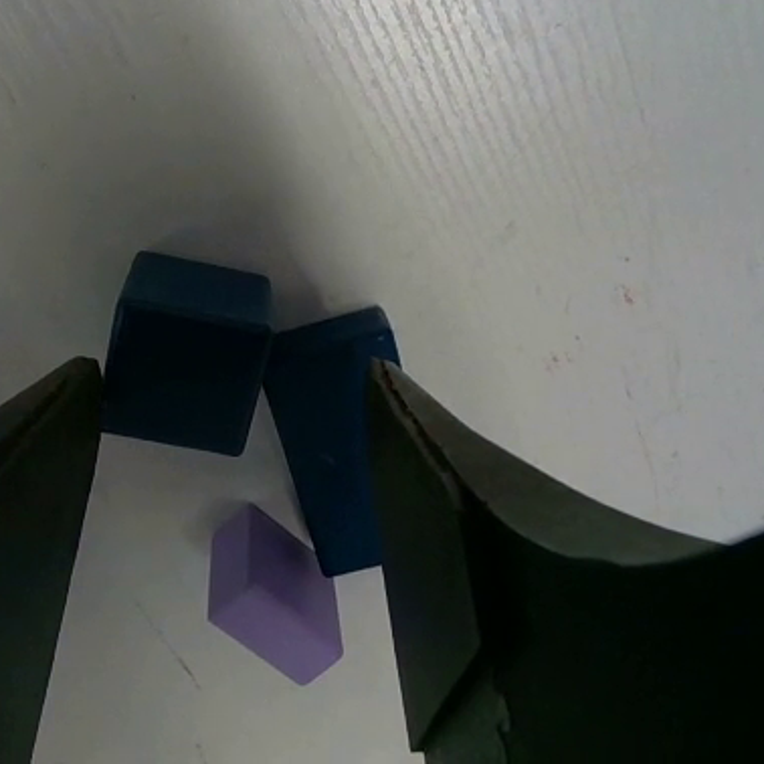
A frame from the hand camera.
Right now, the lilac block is 0.056 metres from the gripper tips.
